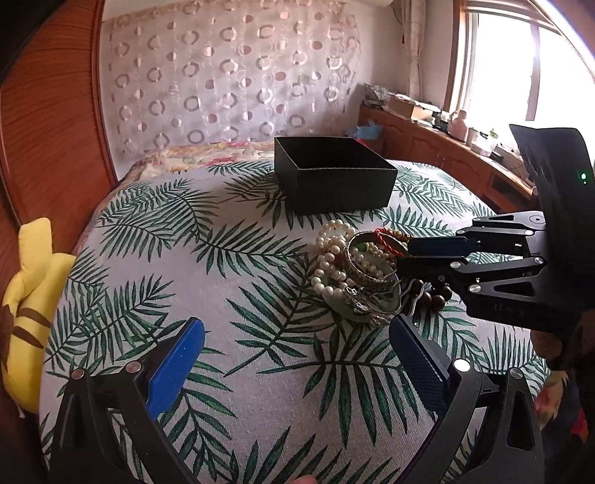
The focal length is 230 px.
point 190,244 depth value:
212 mm
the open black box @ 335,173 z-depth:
223 mm
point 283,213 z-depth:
256 mm
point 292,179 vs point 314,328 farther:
point 292,179
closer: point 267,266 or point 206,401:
point 206,401
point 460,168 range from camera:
1094 mm
